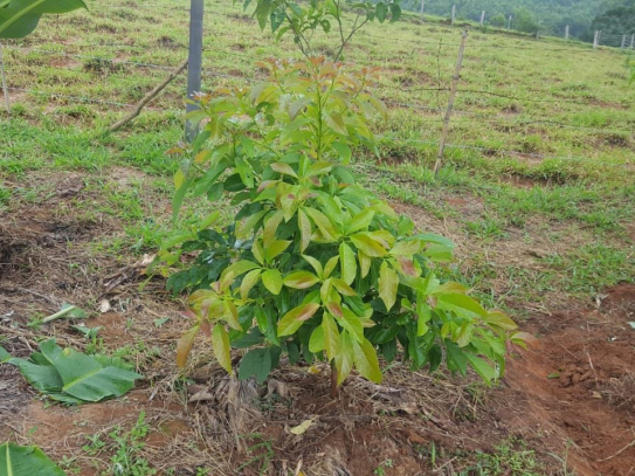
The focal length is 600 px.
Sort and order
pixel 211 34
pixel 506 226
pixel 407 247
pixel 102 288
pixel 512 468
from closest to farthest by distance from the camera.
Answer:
pixel 407 247, pixel 512 468, pixel 102 288, pixel 506 226, pixel 211 34

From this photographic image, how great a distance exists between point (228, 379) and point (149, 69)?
5.50 m

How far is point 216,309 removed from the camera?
1.59 meters

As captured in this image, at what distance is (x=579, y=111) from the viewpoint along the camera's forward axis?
8.23 m

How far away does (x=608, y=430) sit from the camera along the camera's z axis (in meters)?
2.40

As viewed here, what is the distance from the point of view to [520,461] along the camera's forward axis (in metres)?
2.12

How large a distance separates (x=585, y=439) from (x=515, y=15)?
34826mm

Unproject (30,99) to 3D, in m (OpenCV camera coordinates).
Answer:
(-2.78, -1.34, 5.60)

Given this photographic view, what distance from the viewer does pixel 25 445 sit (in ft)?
6.16

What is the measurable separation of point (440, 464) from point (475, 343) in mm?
502

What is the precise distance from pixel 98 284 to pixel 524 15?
99.8 ft

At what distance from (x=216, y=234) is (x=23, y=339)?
3.08 ft

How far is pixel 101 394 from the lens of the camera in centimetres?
210

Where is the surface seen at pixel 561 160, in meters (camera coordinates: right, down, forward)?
(2.34, -0.74, 5.87)

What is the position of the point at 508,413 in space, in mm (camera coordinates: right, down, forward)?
(743, 686, 2383)

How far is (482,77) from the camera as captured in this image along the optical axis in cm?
971

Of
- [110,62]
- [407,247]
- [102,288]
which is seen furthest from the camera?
[110,62]

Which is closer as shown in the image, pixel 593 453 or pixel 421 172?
pixel 593 453

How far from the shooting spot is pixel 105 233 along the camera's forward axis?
344 centimetres

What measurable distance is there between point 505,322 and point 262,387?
92 centimetres

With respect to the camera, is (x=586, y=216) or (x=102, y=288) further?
(x=586, y=216)

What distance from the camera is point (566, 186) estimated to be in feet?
17.7

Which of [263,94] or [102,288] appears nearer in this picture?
[263,94]
